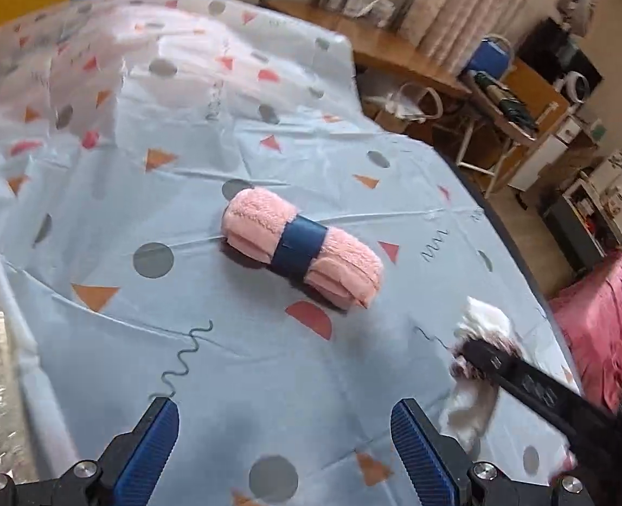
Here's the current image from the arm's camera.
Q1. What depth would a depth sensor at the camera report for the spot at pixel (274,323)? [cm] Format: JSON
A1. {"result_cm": 23.2}

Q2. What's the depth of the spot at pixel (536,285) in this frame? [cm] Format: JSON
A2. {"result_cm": 41.4}

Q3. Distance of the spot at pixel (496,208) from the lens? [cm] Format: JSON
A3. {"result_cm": 168.4}

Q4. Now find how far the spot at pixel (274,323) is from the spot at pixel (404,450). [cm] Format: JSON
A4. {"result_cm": 15.3}

